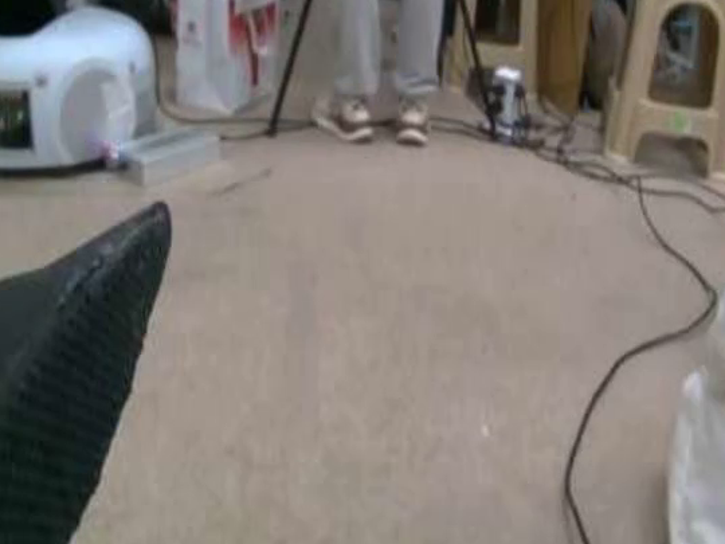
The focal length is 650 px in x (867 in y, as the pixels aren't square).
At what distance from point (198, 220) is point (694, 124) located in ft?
4.74

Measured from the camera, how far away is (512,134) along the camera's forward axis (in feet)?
6.53

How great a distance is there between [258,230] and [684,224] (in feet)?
3.35

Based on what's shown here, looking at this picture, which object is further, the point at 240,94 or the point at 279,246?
the point at 240,94

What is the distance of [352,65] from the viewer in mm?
1807

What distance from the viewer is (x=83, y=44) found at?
4.637 ft

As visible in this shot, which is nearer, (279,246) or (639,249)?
(279,246)

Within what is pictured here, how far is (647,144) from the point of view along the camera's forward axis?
2.05 meters

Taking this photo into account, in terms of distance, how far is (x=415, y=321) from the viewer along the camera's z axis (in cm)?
113.4

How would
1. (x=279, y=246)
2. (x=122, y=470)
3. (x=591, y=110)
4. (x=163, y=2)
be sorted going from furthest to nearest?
(x=163, y=2) → (x=591, y=110) → (x=279, y=246) → (x=122, y=470)

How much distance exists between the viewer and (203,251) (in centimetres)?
125.8

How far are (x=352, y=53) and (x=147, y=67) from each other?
54.4 centimetres

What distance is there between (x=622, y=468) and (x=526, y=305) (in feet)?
1.18

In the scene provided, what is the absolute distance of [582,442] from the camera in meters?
0.92

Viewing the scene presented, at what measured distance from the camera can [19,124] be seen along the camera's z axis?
1381mm

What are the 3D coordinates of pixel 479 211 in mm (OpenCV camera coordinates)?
(275, -107, 1535)

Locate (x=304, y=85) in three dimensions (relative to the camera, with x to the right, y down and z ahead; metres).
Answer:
(-0.197, -0.471, 2.201)

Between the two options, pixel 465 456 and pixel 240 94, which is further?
pixel 240 94

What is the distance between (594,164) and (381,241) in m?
0.84

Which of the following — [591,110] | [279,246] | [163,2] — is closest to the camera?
[279,246]

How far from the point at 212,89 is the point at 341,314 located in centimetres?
96.2

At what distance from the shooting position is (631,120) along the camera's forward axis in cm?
193.8

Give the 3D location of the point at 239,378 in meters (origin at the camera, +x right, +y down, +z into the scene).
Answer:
(-0.176, 0.113, 0.969)
